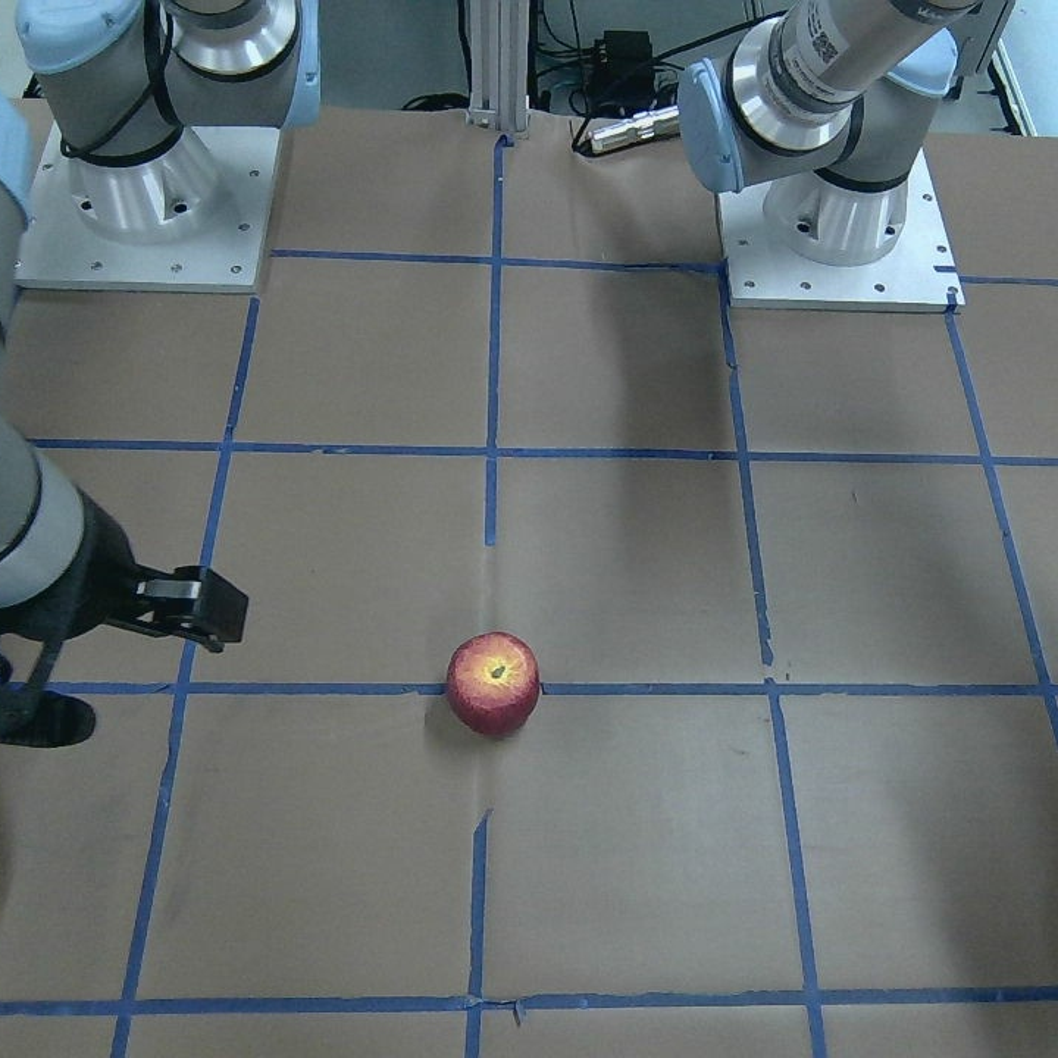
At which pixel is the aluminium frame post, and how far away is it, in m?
(498, 33), 1.092 m
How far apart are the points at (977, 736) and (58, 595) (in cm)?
70.7
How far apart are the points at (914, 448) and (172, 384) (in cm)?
72.4
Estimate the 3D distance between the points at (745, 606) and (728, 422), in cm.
19.9
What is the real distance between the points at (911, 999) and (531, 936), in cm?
28.1
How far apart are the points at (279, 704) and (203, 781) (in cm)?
8.2
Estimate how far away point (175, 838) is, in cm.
77.6
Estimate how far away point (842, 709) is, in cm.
86.0
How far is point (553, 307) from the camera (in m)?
1.065
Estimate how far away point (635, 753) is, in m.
0.830
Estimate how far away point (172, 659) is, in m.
0.855
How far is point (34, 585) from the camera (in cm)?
44.8
